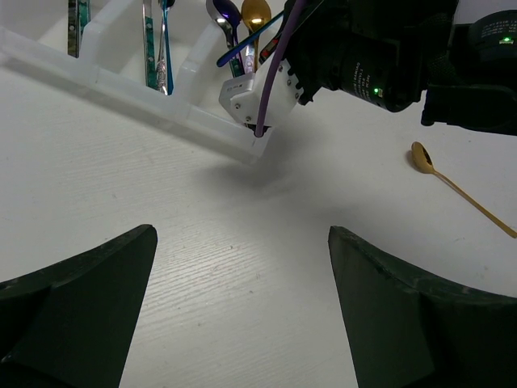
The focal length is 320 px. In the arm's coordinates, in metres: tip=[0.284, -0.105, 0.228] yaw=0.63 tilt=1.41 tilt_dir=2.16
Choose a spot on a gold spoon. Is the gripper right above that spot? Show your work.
Gold spoon: at (421, 157)
Going straight down, the gripper lands at: (199, 311)
Error right in the image ≈ 0.317 m
Error up in the image ≈ 0.234 m
Image right, in the arm's axes = (cos(yaw), sin(yaw)) = (cos(0.63), sin(0.63)) = (0.808, 0.589)
Image up, in the arm's axes = (-sin(yaw), cos(yaw)) = (-0.589, 0.808)
Move = error right × image right + error up × image up = 0.317 × (0.808, 0.589) + 0.234 × (-0.589, 0.808) = (0.118, 0.376) m
New position = tip + move = (0.284, -0.105) + (0.118, 0.376) = (0.402, 0.271) m
Distance to move = √(0.118² + 0.376²) = 0.394 m
Lined up (within 0.02 m)? 0.394 ≥ 0.02, so no
